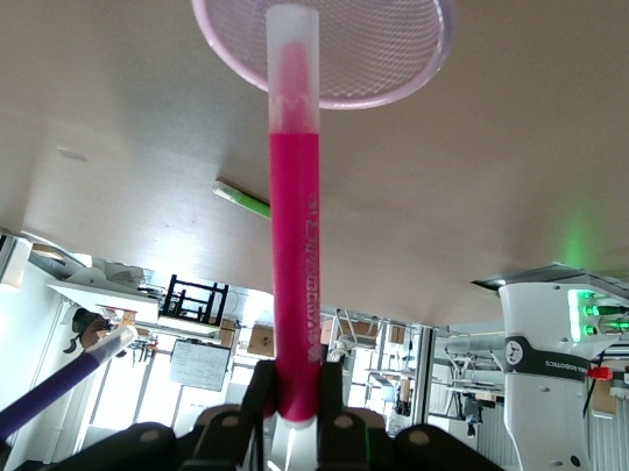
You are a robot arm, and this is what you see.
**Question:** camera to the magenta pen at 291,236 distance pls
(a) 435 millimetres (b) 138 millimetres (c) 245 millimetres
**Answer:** (b)

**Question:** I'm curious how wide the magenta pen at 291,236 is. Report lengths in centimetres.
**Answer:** 1.5 centimetres

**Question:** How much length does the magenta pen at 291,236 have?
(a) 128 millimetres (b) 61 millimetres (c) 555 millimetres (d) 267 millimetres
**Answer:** (a)

